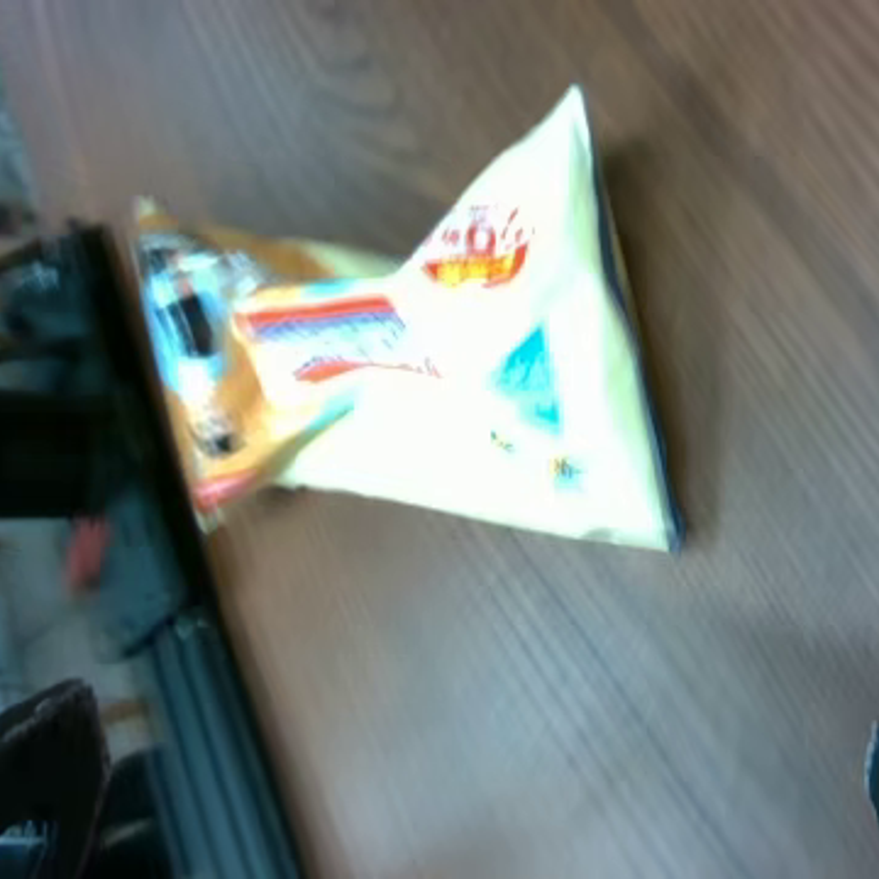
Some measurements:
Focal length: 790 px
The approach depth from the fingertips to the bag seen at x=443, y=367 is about 18 centimeters.
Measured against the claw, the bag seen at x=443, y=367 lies left.
